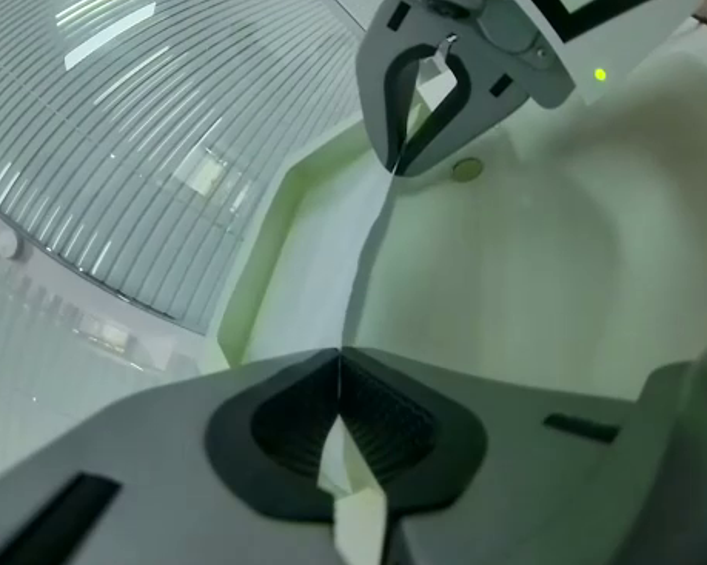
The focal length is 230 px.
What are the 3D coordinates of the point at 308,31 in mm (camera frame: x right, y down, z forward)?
(-109, -631, 369)

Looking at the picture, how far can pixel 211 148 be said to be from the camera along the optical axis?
0.915ft

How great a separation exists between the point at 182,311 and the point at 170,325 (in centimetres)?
2.9

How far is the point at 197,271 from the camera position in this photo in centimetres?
28.2

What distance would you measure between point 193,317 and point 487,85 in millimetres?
374

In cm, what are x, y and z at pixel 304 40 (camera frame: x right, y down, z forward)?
(-11.6, -57.8, 36.4)

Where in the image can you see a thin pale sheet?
(318, 257)

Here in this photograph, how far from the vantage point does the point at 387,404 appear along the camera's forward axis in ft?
0.26

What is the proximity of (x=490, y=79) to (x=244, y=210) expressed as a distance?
0.35 m

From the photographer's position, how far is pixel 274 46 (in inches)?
12.53

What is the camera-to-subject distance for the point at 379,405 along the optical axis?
0.08 metres

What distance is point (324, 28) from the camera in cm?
40.1

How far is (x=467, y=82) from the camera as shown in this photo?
8.8cm

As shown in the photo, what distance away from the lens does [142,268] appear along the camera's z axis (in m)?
0.23

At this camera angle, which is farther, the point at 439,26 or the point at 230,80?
the point at 230,80

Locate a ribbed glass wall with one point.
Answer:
(102,77)

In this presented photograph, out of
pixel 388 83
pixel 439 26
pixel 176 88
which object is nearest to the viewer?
pixel 439 26

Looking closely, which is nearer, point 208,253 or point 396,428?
point 396,428

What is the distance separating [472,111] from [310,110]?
0.43 meters
